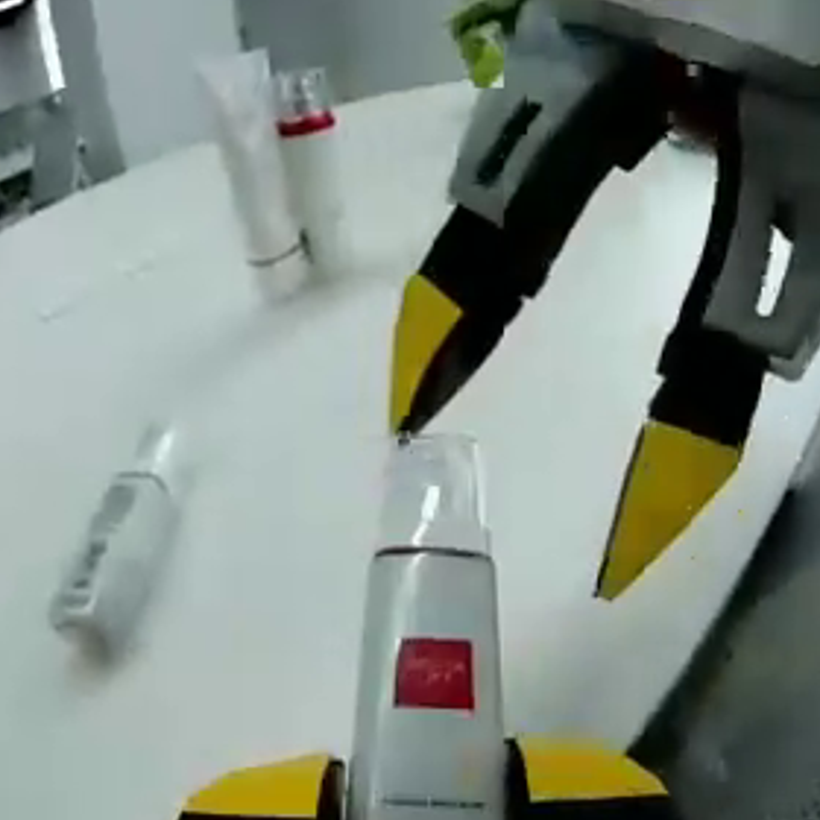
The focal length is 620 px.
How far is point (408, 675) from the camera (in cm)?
10.8
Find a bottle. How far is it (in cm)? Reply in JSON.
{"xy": [426, 812], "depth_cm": 9.0}
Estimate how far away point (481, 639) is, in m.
0.12
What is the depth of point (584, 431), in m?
0.30
